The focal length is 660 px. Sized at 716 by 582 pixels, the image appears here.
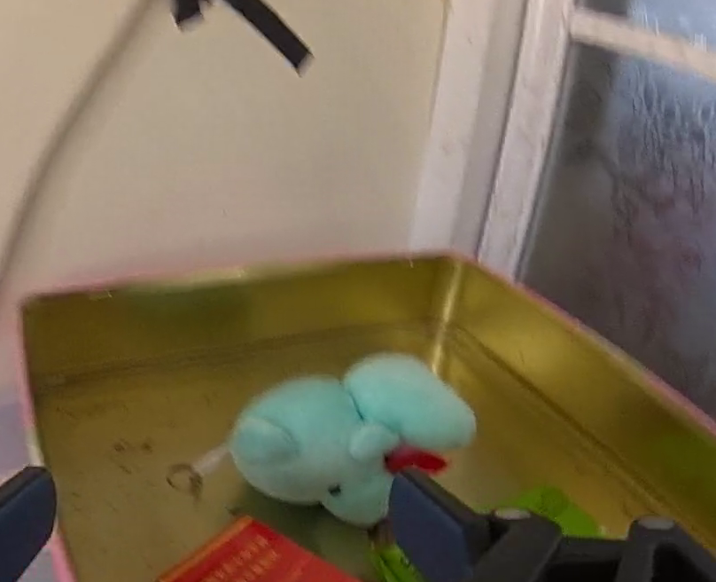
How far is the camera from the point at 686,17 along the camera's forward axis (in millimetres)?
417

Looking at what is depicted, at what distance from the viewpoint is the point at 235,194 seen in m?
0.42

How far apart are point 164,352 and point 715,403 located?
1.347ft

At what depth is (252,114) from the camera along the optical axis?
0.41 metres

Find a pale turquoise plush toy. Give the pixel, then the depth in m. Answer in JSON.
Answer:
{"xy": [351, 432], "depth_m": 0.277}

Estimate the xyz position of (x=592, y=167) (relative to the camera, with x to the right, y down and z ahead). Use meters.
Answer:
(0.192, -0.099, 0.506)

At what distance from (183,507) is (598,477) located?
0.747 feet

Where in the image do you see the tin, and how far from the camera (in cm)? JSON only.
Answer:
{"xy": [634, 392], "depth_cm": 33.9}

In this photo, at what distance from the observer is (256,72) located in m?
0.40

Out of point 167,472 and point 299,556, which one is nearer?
point 299,556

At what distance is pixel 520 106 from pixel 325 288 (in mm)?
241

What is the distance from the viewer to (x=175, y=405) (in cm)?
35.3

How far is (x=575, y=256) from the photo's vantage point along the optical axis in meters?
0.53

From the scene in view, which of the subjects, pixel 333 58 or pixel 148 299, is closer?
pixel 148 299

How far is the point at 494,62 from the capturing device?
0.50 meters

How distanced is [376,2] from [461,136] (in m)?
0.13

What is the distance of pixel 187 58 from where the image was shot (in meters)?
0.36

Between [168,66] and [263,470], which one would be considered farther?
[168,66]

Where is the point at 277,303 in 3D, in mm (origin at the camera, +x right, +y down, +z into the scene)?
(-49, 8, 407)
